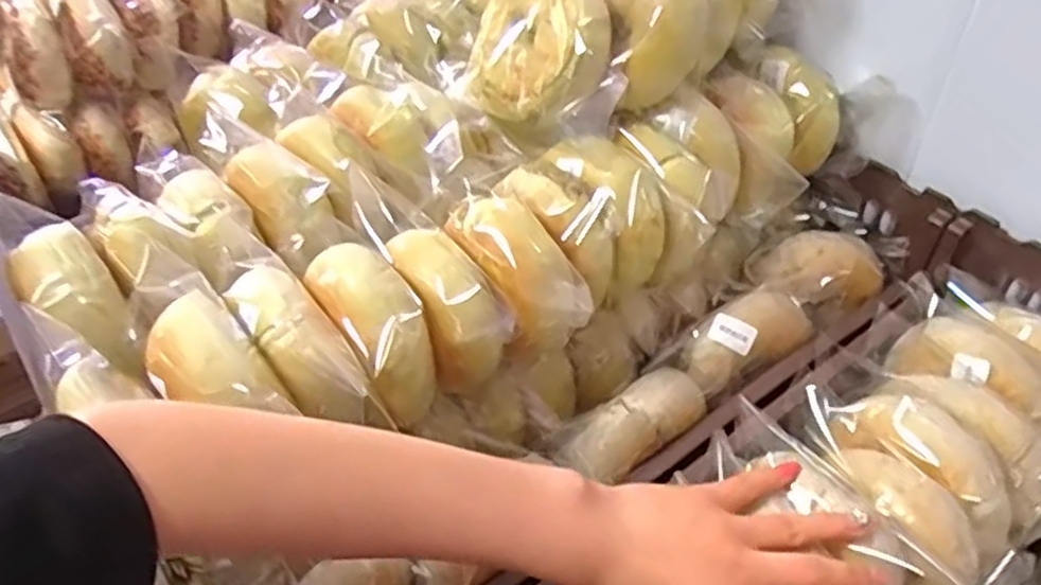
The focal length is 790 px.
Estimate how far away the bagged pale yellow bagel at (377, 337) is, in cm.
45.0
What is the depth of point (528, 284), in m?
0.45
